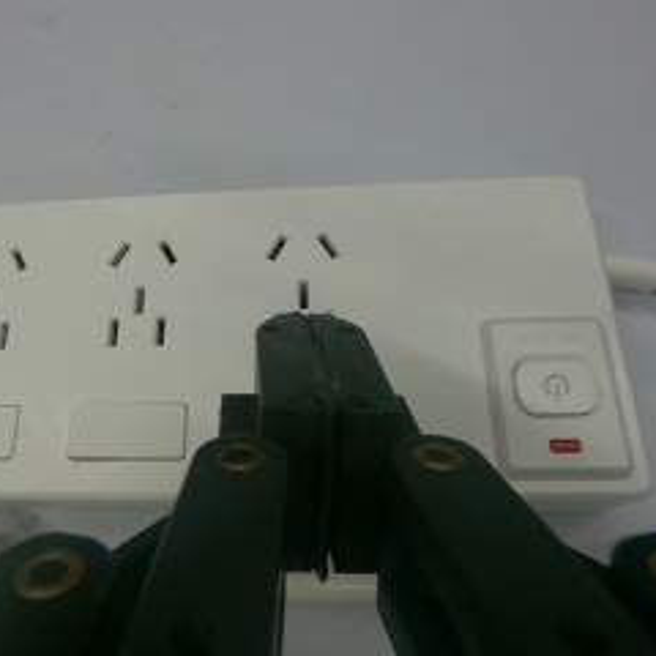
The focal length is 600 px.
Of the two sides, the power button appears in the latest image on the right.
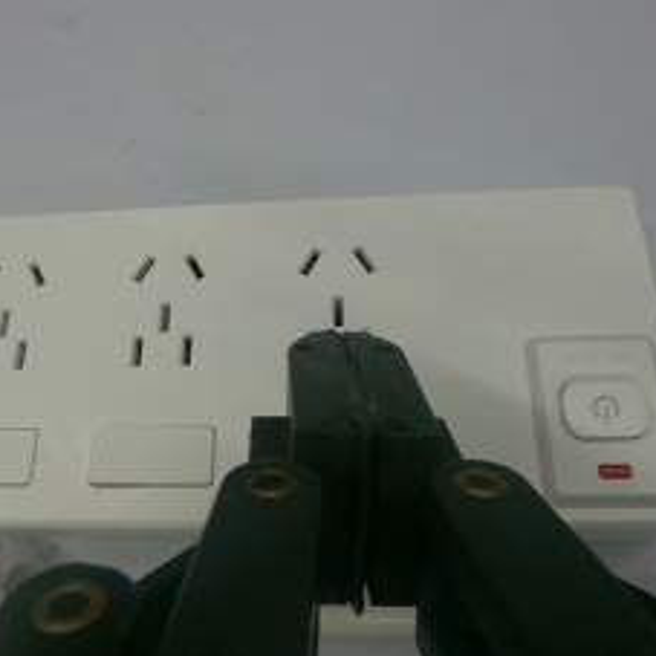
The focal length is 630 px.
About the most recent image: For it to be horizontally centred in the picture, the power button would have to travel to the left.
